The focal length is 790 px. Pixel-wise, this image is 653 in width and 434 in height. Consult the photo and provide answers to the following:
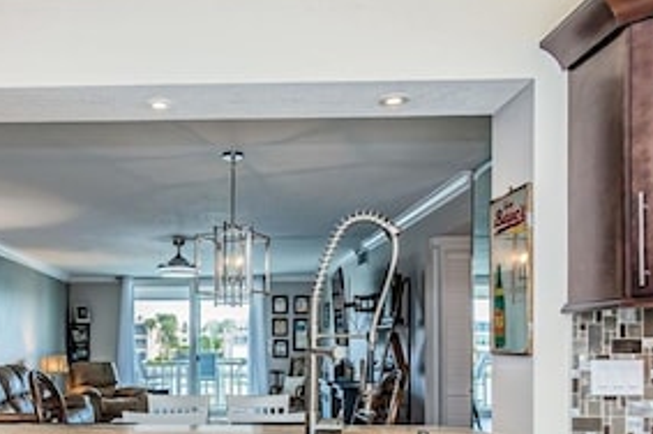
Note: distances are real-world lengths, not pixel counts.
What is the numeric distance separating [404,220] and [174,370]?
6322 millimetres

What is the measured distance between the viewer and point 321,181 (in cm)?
547

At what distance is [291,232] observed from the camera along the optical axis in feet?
25.3

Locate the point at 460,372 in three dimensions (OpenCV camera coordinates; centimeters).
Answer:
(105, 126, 645)

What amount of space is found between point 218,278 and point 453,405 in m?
2.34

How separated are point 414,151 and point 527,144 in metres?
1.96

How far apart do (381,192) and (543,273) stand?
3332 millimetres

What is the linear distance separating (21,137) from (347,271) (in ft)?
20.6

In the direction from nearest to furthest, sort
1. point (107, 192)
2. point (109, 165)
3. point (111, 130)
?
point (111, 130)
point (109, 165)
point (107, 192)

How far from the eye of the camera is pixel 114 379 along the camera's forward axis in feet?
35.2

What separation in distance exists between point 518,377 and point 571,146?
2.52 ft

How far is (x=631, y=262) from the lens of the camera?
88.2 inches

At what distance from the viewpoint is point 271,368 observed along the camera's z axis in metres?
11.9

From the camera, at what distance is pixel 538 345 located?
8.60 ft

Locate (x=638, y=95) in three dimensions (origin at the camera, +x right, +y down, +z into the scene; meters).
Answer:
(0.80, -0.30, 2.28)

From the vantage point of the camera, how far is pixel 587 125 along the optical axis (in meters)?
2.54

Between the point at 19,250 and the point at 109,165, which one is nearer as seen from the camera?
the point at 109,165

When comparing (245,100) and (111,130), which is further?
(111,130)

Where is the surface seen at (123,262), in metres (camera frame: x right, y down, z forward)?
(-2.64, 0.58, 10.00)

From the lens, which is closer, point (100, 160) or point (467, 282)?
point (100, 160)

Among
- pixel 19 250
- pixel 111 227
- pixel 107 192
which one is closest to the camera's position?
pixel 107 192

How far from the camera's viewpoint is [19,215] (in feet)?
21.2

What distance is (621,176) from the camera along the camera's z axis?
232 centimetres
